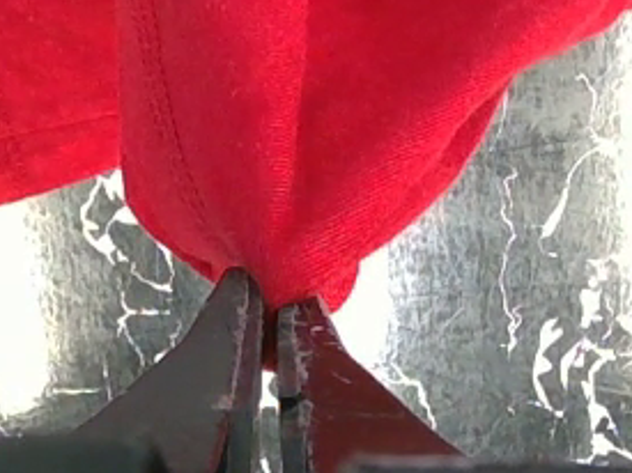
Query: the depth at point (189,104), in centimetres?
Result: 16.7 centimetres.
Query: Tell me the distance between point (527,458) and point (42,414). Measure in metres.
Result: 0.182 metres.
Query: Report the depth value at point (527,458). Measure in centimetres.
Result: 35.3 centimetres.
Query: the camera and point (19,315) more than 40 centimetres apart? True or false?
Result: False.
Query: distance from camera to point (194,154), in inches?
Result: 6.5 inches.
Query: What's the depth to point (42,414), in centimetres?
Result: 31.5 centimetres.
